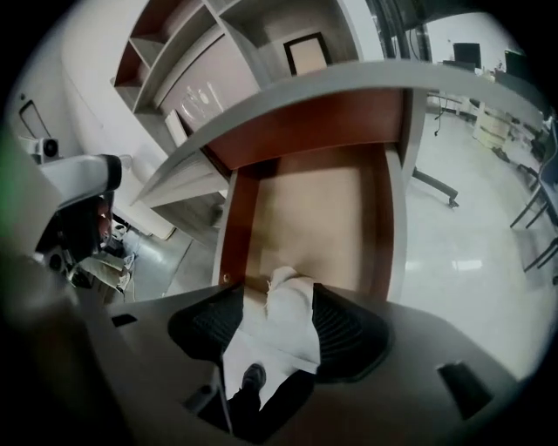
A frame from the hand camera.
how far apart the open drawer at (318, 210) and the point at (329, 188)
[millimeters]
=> roughly 32 mm
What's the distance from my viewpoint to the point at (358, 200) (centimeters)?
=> roughly 14.4 cm
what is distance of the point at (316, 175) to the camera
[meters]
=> roughly 0.173 m
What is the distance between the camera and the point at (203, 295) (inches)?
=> roughly 2.2 in
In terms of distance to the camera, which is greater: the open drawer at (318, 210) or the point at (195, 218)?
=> the point at (195, 218)
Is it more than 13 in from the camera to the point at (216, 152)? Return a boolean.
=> false
